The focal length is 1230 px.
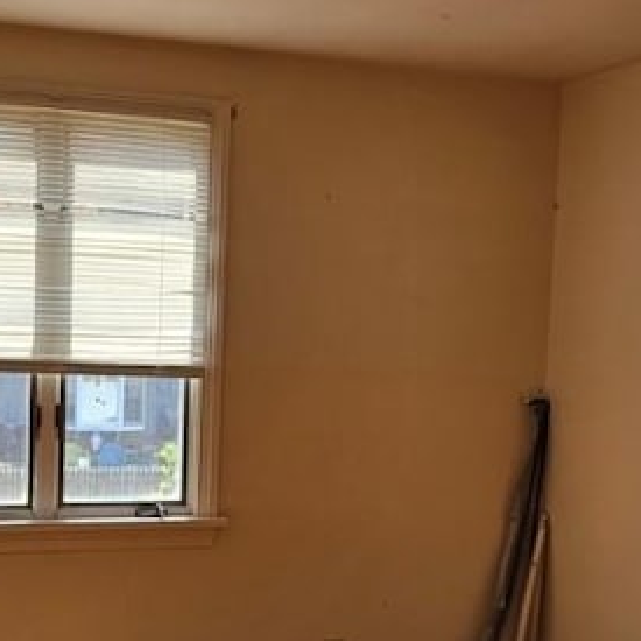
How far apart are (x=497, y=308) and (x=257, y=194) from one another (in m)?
0.96

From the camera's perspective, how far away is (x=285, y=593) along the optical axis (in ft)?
13.6

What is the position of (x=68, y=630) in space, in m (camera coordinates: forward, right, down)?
(3.93, -0.82, 1.01)

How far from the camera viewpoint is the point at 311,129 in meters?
4.16

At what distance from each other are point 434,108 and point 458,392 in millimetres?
982

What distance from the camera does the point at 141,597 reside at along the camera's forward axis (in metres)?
4.00

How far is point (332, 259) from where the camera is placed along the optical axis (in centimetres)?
418

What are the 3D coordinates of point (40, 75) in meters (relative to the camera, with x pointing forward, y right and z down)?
(3.88, -0.86, -0.75)

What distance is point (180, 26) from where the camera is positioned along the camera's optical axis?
375 centimetres

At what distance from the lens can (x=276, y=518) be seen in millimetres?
4137

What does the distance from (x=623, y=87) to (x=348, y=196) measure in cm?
96

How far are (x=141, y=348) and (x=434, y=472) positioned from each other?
1131 mm

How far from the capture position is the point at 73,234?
12.8 ft

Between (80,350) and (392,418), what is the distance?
3.60 ft

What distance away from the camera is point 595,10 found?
3359mm

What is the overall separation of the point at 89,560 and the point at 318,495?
31.4 inches

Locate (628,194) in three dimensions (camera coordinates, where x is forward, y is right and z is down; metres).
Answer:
(4.03, 0.99, -0.40)

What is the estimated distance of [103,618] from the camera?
396 cm
